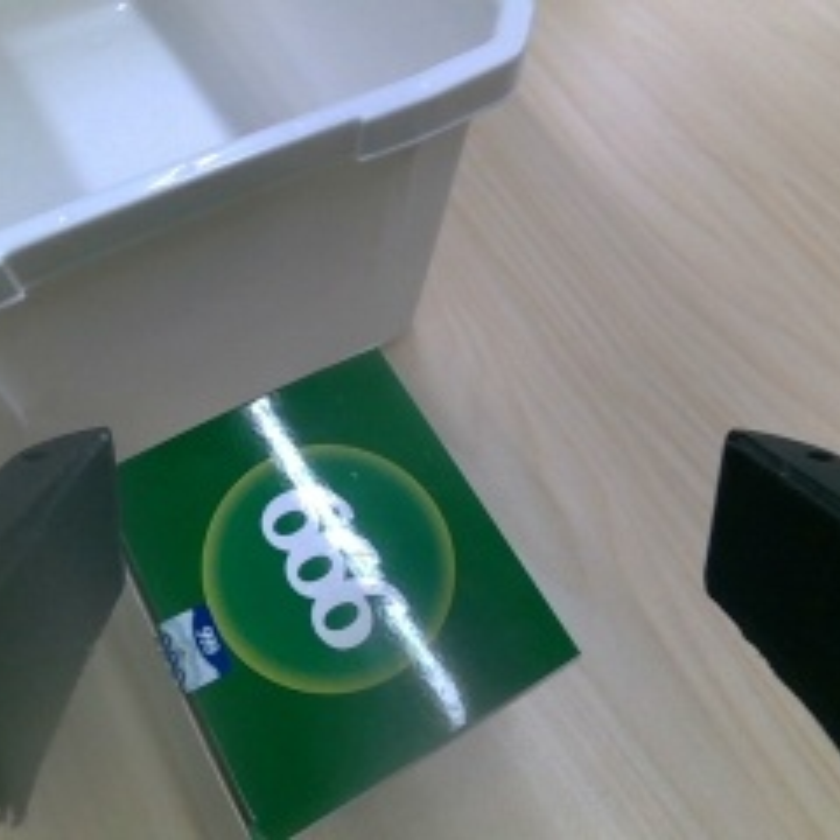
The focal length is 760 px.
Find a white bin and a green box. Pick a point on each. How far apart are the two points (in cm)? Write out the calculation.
White bin: pixel (57, 215), depth ≈ 13.4 cm
Green box: pixel (358, 621), depth ≈ 15.7 cm
Gap across the image ≈ 9.5 cm
Depth gap = 15.7 - 13.4 = 2.3 cm
Straight-line distance = sqrt(gap across the image^2 + depth gap^2) = sqrt(9.5^2 + 2.3^2) = 9.8 cm
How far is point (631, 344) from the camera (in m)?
0.276
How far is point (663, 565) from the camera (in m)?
0.242
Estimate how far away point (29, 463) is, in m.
0.088
